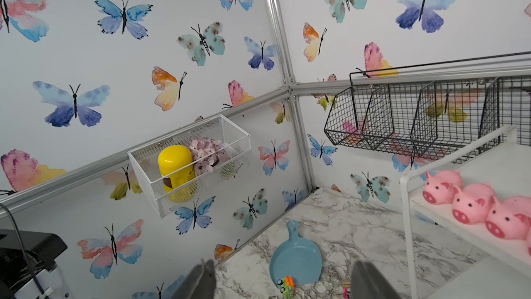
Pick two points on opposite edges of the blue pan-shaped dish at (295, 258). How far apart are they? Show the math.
Actual span ≈ 18.8 cm
Opposite edges: (296, 221), (296, 285)
Span in the image = 285 - 221 = 64 px
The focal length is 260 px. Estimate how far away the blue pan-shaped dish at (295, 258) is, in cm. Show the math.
Distance = focal length · actual span / span in the image = 260 · 18.8 / 64 = 76.4 cm
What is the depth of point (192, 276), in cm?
8.7
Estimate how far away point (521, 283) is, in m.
0.368
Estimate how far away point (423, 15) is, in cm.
58.1
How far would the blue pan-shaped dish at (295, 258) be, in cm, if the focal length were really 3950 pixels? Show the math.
Distance = focal length · actual span / span in the image = 3950 · 18.8 / 64 = 1160.3 cm
